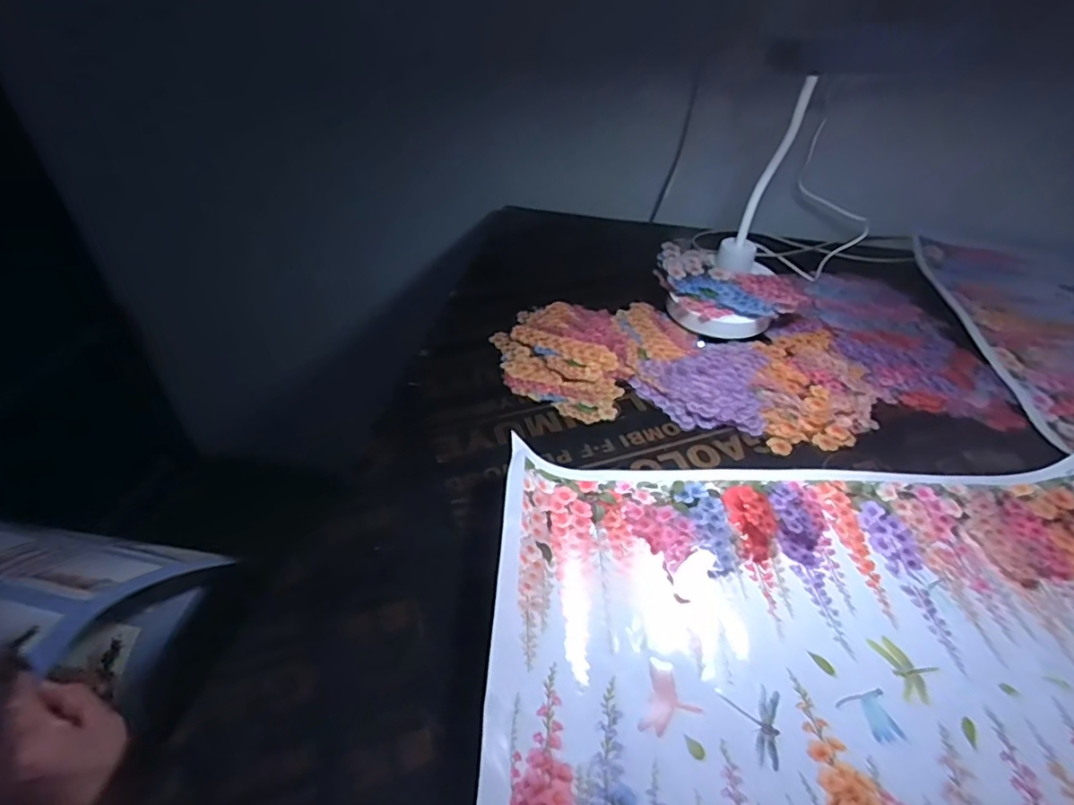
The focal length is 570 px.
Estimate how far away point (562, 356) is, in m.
0.574
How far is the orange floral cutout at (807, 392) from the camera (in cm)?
54.7
